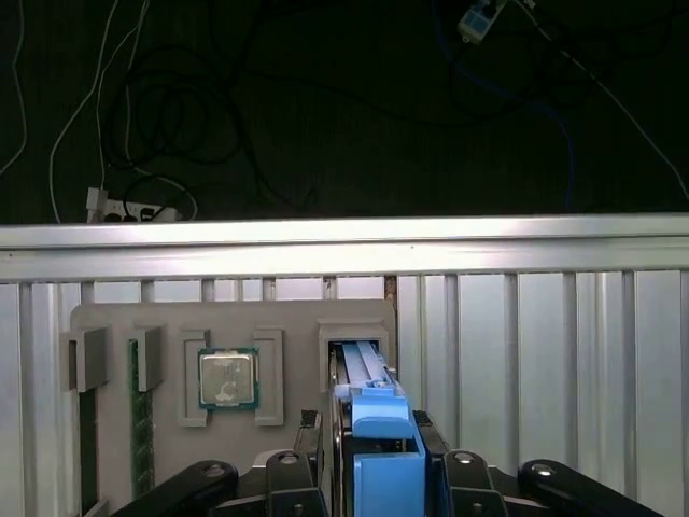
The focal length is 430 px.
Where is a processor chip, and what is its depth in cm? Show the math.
Location: (228, 387)
Endpoints: (228, 350), (228, 408)
Span in the image = 408 - 350 = 58 px
True span ≈ 3.6 cm
Depth = focal length · true span / span in the image = 430 · 3.6 / 58 = 26.7 cm
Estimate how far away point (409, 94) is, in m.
1.118
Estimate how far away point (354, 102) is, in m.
1.115
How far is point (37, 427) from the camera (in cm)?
27.6
